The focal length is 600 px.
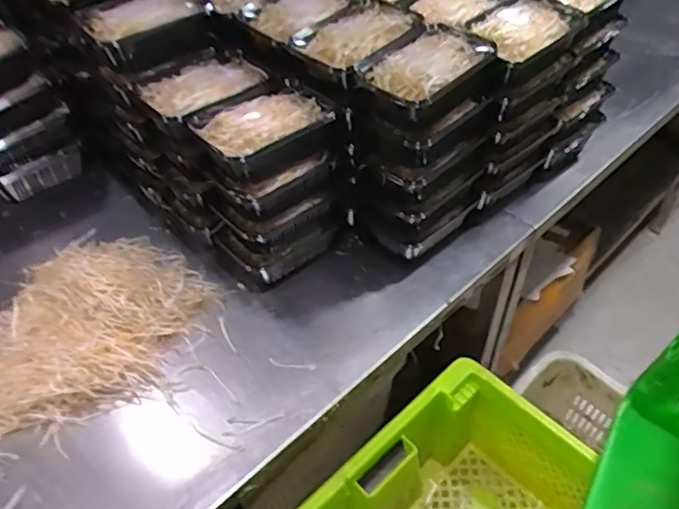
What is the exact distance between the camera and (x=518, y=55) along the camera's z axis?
2.721ft

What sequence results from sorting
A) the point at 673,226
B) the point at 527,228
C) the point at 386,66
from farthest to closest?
the point at 673,226
the point at 527,228
the point at 386,66

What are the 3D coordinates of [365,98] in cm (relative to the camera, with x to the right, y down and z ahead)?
(3.6, -21.3, 82.1)

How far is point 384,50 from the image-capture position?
83.0 cm

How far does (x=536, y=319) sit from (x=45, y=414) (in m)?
1.12

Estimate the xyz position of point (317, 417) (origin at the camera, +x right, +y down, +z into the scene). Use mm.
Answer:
(-28, 210, 780)

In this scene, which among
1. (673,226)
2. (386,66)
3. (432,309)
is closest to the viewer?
(386,66)

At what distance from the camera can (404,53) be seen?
0.82 meters

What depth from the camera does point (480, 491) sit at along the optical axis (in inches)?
36.78

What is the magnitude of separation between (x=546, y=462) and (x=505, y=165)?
47.6cm

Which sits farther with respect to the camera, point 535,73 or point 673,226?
point 673,226

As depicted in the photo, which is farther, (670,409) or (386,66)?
(386,66)

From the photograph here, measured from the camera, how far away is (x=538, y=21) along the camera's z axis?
2.862 ft

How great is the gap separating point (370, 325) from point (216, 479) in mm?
293

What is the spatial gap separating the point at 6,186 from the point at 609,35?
1031 mm

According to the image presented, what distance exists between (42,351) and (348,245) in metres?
0.47

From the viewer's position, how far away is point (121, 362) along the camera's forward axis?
80.5 cm

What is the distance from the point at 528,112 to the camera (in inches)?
36.83

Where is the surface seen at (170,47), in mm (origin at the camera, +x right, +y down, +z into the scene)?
(-246, -303, 898)

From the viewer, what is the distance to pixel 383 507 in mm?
883

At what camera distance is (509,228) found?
1.01 meters

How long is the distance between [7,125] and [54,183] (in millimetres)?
132

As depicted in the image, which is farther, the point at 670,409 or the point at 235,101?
the point at 235,101
